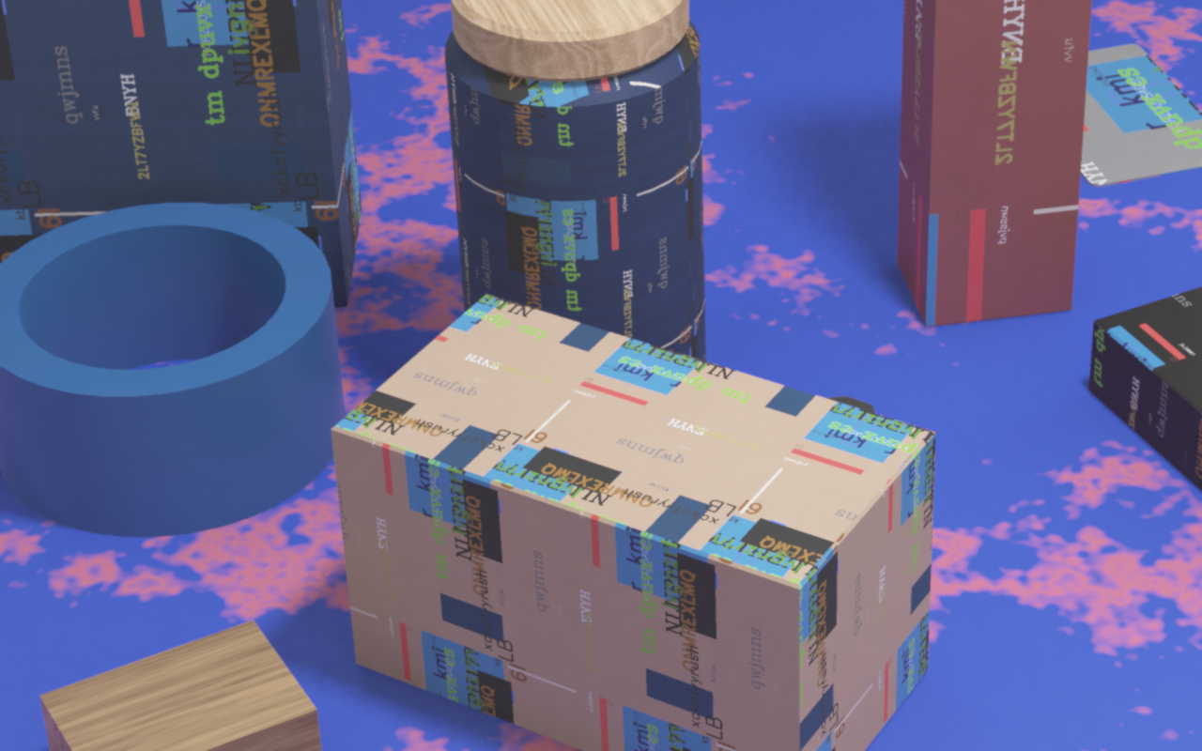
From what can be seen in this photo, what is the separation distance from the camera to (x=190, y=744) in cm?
71.2

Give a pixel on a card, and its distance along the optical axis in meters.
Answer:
(1135, 120), 0.990 meters

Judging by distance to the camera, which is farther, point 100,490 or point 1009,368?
point 1009,368

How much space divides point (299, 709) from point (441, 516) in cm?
5.9

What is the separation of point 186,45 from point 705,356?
0.584ft

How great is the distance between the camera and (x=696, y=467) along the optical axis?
0.706 meters

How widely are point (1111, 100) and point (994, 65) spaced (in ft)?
0.557

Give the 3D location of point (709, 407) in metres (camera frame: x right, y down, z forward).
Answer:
(0.027, 0.008, 0.726)

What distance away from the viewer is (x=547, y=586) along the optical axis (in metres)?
0.713

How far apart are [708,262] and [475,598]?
22.7 cm

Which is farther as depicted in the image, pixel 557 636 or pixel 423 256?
pixel 423 256

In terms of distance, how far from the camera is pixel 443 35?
106.1 cm

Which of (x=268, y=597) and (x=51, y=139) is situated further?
(x=51, y=139)

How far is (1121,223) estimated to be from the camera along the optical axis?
0.937 meters

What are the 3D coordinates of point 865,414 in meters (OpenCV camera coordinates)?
(0.065, 0.010, 0.722)

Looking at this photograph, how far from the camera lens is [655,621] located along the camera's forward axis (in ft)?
2.291

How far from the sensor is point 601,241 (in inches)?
31.60

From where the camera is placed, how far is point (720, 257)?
929 mm
